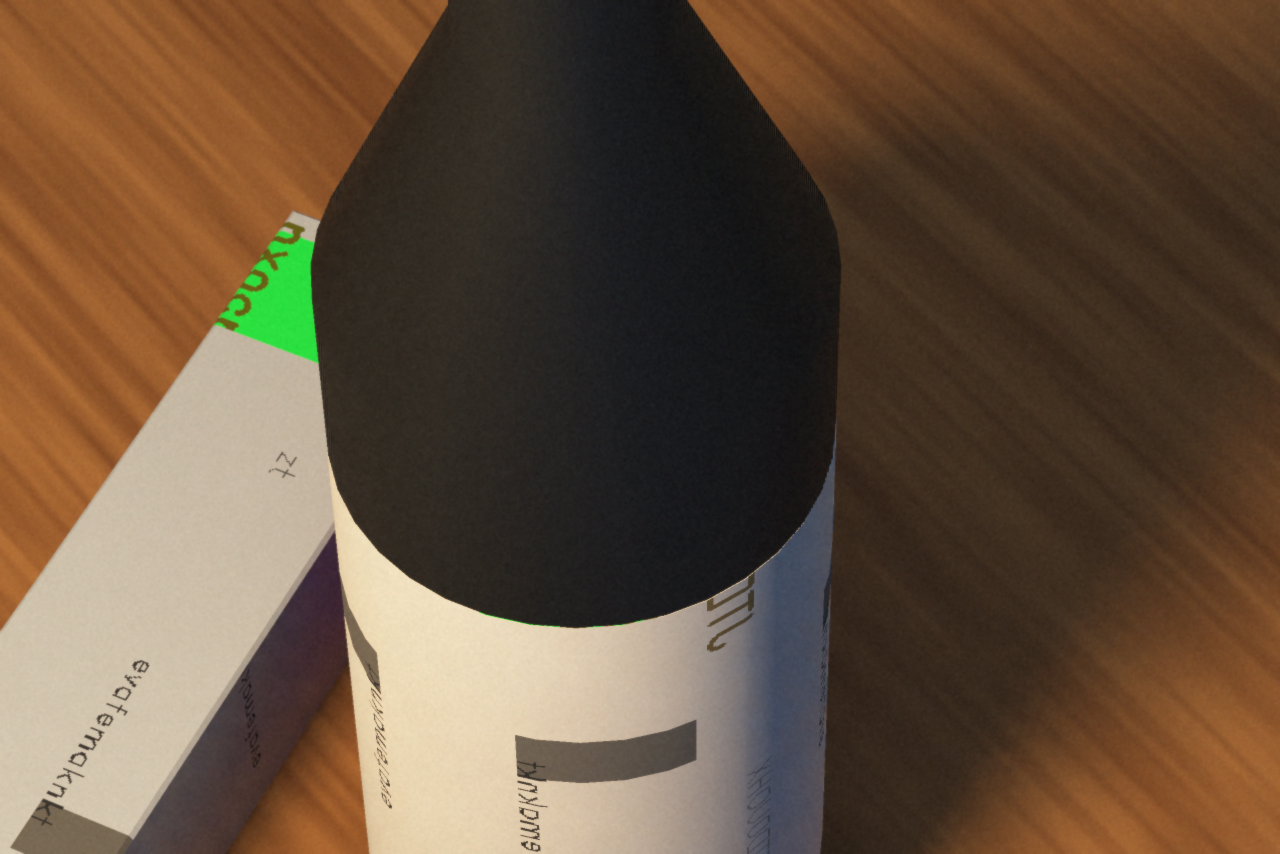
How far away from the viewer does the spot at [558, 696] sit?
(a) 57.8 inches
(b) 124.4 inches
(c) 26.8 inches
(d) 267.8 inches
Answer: c
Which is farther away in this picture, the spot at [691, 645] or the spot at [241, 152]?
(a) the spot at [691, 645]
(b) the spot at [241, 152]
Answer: b
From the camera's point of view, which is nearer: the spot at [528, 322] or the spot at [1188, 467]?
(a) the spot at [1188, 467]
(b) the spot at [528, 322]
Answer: b
